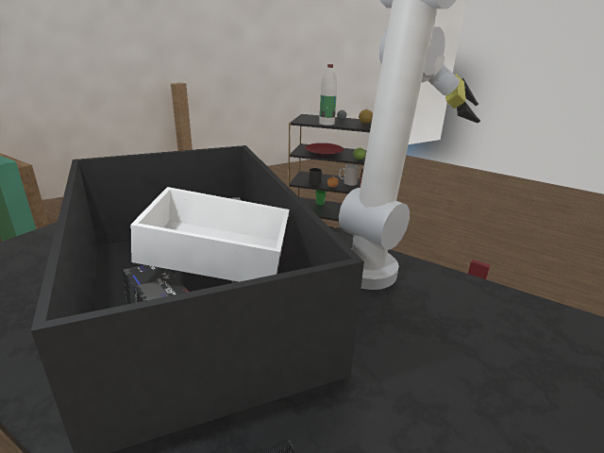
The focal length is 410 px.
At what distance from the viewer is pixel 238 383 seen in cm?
57.7

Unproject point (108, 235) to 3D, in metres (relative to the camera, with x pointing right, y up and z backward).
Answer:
(-0.478, -0.022, -1.009)

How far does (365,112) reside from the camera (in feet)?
7.478

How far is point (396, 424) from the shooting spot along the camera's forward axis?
592 millimetres

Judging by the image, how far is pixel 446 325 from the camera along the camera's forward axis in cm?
78.9

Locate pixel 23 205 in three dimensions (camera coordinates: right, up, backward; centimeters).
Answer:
(-129.6, 9.9, -190.2)

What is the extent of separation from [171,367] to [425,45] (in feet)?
2.155

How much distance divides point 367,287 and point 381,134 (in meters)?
0.321

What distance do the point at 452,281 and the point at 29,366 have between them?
829mm

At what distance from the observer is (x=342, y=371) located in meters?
0.655

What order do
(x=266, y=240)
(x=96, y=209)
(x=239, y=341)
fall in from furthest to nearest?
1. (x=96, y=209)
2. (x=266, y=240)
3. (x=239, y=341)

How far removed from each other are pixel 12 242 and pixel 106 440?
28.14 inches

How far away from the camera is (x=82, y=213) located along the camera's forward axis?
2.772 ft

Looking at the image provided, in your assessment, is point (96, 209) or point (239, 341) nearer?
point (239, 341)

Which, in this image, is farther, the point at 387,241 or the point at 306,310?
the point at 387,241

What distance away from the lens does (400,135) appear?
0.771m

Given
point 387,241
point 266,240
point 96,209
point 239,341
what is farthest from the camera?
point 96,209

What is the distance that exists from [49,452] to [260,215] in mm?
463

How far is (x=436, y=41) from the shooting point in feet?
2.994

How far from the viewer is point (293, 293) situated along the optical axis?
544mm

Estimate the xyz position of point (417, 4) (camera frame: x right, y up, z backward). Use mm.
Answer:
(194, 373, -686)

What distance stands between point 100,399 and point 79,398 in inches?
0.91
